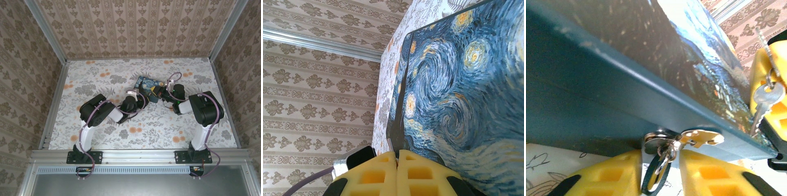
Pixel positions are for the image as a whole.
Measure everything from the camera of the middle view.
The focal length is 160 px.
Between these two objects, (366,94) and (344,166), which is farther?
(366,94)

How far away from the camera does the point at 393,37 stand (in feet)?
1.89

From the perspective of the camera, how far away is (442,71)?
11.5cm

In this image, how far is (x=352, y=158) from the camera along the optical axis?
0.541ft

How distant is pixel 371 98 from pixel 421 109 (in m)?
0.69

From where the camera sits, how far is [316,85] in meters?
0.75

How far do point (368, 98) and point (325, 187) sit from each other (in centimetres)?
44.0

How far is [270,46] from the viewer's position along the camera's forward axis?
2.337ft

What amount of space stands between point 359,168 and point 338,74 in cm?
77.2

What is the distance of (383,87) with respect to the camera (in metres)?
0.62

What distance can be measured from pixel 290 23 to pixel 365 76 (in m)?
0.38

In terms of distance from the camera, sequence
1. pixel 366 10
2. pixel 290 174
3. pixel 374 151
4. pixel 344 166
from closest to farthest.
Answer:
pixel 344 166 → pixel 374 151 → pixel 366 10 → pixel 290 174

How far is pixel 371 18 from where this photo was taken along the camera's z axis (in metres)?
0.57

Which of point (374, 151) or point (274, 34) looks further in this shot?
point (274, 34)

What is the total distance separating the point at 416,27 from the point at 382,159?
13.68 inches

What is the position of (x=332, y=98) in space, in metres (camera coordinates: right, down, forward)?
(-0.295, 0.003, 0.760)

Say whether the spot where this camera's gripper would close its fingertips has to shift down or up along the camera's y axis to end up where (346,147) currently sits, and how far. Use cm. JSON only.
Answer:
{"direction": "down", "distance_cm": 19.7}

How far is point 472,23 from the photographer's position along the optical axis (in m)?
0.10

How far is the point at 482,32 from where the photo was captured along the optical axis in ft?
0.29

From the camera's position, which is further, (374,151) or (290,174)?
(290,174)

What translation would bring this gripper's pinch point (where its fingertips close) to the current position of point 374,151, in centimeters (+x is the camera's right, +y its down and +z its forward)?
(-2.6, 2.9, 10.0)

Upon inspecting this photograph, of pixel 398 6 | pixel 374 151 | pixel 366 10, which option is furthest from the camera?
pixel 366 10

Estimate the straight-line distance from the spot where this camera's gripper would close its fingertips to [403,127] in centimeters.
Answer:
6.0

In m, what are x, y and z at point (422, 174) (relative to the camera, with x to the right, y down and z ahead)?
(0.013, 0.035, 0.074)

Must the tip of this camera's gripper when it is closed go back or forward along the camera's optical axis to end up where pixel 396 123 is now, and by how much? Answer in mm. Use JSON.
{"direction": "forward", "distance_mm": 76}

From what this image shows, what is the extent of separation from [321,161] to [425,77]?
2.420ft

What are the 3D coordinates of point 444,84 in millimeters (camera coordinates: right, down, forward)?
(35, -10, 112)
